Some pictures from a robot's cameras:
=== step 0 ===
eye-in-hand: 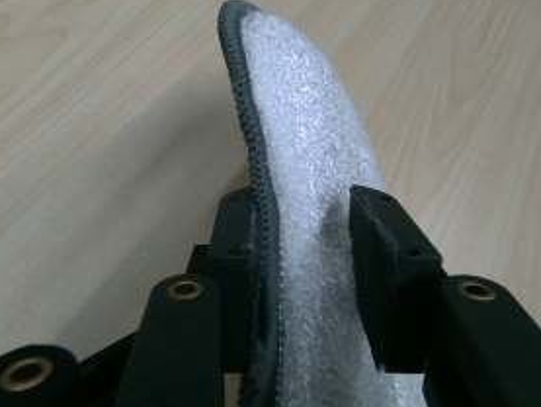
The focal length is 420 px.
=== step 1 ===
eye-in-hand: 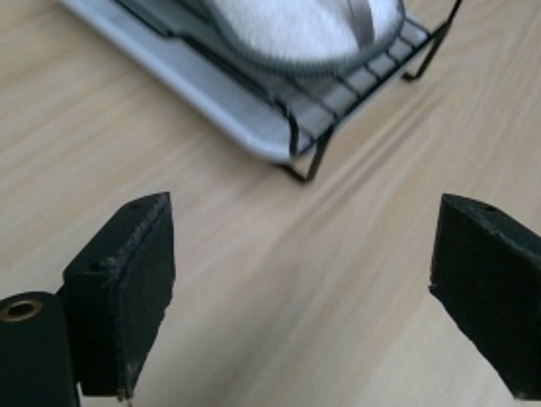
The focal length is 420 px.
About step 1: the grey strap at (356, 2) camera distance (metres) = 0.187
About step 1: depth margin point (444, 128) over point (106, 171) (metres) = 0.047
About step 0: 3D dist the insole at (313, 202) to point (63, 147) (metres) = 0.097
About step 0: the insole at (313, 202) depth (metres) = 0.115
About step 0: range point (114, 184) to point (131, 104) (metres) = 0.037
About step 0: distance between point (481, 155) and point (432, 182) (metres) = 0.039
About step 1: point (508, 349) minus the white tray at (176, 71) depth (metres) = -0.136
